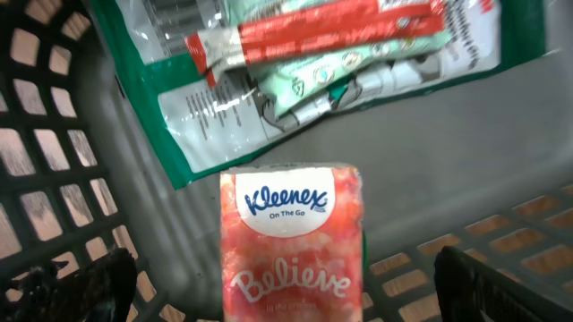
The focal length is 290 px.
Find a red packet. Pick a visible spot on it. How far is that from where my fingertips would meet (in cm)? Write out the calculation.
Where the fingertips would meet: at (284, 263), depth: about 9.5 cm
Red packet: at (291, 206), depth: about 10.4 cm
Forward = object depth - fingertip depth = 10.4 - 9.5 = 0.9 cm
Right of the fingertips: about 0.2 cm
Down from the fingertips: about -1.8 cm
Total distance = sqrt(forward^2 + right^2 + down^2) = sqrt(0.9^2 + 0.2^2 + (-1.8)^2) = 2.0 cm
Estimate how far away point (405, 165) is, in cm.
21.5
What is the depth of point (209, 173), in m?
0.203
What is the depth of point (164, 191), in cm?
21.1
